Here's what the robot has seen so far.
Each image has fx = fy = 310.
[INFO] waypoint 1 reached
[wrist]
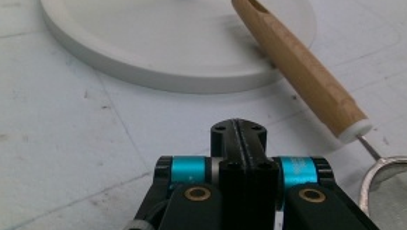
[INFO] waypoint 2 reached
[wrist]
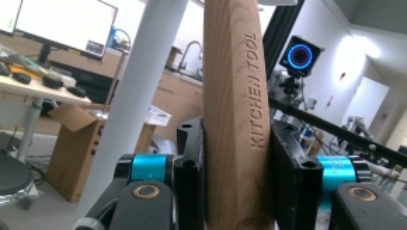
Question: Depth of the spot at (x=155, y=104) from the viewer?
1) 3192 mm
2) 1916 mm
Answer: 1

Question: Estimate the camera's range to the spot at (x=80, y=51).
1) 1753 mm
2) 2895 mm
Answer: 1

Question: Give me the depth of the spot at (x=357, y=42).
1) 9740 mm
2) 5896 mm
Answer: 2

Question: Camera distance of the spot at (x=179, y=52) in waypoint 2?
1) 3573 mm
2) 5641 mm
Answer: 1

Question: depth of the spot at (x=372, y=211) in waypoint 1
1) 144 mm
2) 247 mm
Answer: 1

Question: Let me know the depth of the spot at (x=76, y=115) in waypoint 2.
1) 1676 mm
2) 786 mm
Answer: 1

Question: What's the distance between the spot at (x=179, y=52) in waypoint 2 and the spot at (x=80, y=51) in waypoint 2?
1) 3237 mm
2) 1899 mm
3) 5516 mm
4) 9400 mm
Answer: 2

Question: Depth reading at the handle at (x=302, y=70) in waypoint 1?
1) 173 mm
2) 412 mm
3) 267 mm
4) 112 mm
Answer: 1

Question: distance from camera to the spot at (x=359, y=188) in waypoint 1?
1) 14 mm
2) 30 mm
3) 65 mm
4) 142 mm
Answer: 4

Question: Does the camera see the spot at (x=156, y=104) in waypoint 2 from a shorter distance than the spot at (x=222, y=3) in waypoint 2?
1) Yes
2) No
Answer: 2

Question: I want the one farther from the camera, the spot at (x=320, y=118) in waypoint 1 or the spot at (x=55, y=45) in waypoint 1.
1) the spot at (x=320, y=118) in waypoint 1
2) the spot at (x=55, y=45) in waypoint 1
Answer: 2

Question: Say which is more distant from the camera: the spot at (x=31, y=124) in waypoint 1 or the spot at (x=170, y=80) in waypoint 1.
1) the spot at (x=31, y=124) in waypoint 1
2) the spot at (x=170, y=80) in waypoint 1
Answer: 2

